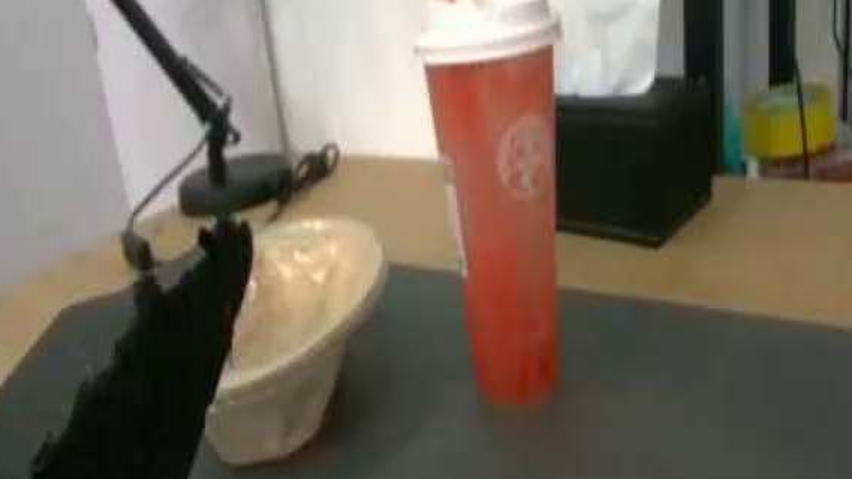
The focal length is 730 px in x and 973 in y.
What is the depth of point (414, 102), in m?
1.003
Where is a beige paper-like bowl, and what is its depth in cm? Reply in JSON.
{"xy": [321, 268], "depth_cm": 56.5}
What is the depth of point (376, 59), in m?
1.023
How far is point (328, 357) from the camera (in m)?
0.432
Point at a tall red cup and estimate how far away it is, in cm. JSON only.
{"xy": [485, 56], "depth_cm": 39.6}
